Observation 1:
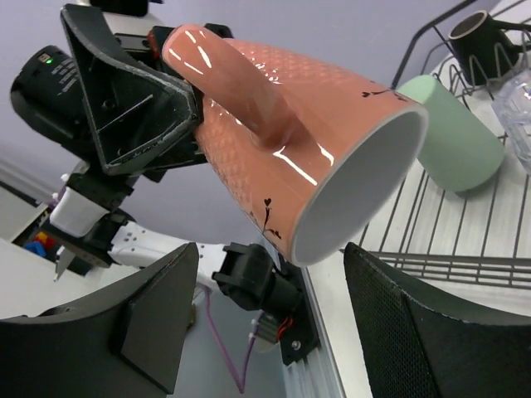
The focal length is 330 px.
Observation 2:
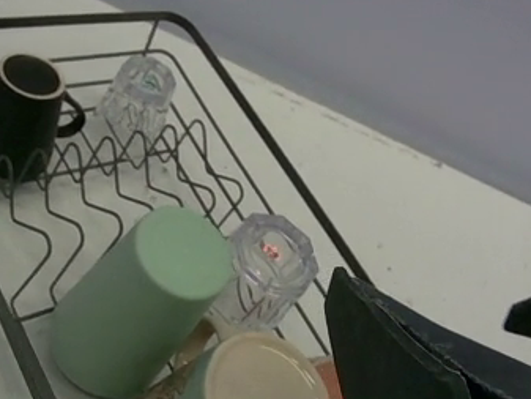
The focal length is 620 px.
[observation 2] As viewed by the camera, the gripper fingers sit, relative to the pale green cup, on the right.
